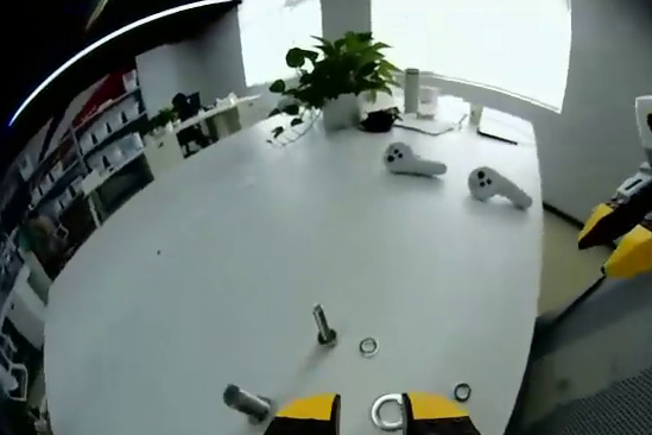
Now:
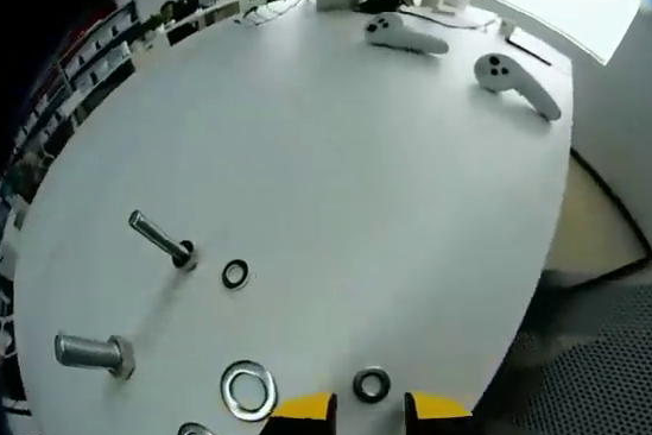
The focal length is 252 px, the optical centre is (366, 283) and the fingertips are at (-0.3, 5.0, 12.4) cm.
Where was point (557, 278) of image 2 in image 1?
[547, 316]
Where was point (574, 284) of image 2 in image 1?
[559, 314]
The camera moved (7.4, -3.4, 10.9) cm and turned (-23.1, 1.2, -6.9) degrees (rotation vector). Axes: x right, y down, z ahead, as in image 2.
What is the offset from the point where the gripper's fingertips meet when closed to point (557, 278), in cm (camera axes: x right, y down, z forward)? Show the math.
Same point in image 1: (547, 316)
Lens distortion: too large to triangulate
Depth ≈ 15.2 cm
Right of the camera ≈ 14.6 cm
Down from the camera ≈ -0.3 cm
Offset = (right, down, depth) - fingertips = (14.6, -0.3, 15.2) - (-0.3, 5.0, 12.4) = (14.9, -5.3, 2.8) cm
Between the fingers? no
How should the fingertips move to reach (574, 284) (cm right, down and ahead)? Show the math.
Same point in image 1: (559, 314)
Lens distortion: too large to triangulate
Depth ≈ 13.4 cm
Right of the camera ≈ 14.8 cm
Down from the camera ≈ 0.1 cm
Offset = (right, down, depth) - fingertips = (14.8, 0.1, 13.4) - (-0.3, 5.0, 12.4) = (15.1, -4.9, 1.0) cm
Between the fingers? no
